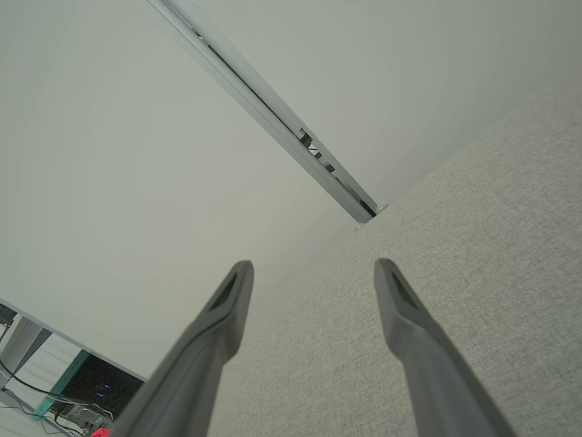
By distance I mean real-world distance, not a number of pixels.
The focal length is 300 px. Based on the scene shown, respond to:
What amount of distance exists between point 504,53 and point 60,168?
0.998 meters

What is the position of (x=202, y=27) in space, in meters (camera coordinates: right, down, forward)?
(-0.168, -0.361, 0.601)

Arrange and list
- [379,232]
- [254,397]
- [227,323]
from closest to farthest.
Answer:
[227,323], [254,397], [379,232]

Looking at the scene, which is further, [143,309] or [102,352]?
[102,352]

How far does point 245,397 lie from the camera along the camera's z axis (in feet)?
1.102

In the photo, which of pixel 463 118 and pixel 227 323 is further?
pixel 463 118

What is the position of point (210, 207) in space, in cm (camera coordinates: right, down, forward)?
(-20.1, -2.6, 76.5)

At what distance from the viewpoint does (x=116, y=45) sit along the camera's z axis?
2.044 ft

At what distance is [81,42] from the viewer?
623 millimetres

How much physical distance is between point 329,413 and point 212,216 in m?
0.614

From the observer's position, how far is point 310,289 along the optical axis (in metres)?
0.413

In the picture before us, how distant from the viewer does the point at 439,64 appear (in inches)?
23.14

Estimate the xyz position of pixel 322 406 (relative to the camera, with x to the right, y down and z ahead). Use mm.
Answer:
(26, 159, 240)

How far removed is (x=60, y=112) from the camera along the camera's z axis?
2.260ft

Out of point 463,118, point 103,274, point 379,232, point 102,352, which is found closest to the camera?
point 379,232

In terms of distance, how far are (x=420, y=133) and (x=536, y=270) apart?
523 mm

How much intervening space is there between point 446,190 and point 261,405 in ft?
1.031

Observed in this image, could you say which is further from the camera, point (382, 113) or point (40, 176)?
point (40, 176)

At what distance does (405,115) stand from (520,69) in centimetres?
23.1

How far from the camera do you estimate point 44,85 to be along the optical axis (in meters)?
0.664

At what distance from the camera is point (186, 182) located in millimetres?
741

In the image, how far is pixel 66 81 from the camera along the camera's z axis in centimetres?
65.8

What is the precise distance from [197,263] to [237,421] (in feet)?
1.878
